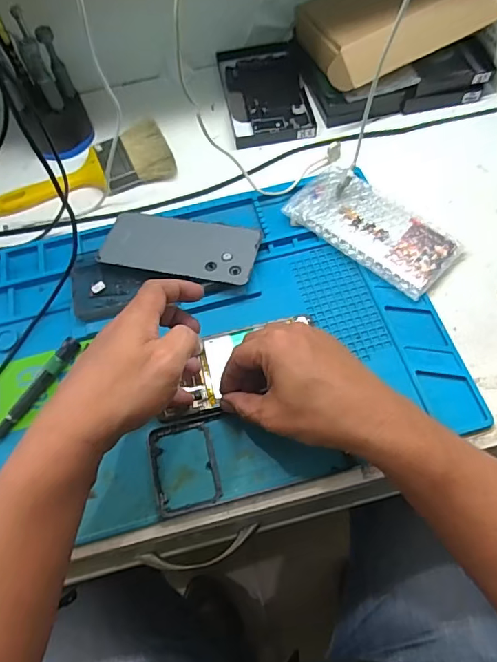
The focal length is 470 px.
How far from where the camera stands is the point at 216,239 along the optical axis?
0.491 metres

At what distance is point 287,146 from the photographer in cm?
58.1

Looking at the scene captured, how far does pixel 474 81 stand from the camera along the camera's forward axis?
593 mm

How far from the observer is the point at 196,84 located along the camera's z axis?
65.3cm

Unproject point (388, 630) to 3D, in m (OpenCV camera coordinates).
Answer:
(0.148, 0.317, 0.495)

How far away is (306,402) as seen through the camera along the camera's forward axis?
0.331 metres

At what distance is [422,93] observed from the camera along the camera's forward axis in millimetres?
590

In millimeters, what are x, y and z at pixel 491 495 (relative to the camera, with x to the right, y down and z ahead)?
(156, 106, 301)

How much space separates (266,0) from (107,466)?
61.6cm

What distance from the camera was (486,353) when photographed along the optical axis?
0.433 m

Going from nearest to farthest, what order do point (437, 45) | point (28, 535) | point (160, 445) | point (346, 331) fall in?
1. point (28, 535)
2. point (160, 445)
3. point (346, 331)
4. point (437, 45)

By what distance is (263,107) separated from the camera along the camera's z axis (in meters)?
0.617

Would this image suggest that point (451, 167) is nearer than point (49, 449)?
No

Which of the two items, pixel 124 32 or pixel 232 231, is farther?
pixel 124 32

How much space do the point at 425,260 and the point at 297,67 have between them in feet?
1.166

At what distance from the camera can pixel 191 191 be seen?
1.840ft

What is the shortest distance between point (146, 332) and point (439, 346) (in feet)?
0.885

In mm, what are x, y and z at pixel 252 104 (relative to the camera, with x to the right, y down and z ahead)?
(5, -296, 623)

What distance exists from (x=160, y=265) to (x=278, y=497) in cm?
25.1

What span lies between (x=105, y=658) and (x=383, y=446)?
40.9 centimetres

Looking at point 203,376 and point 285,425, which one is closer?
point 285,425

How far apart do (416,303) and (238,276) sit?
0.174m

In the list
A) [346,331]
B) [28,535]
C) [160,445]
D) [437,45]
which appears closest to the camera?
[28,535]
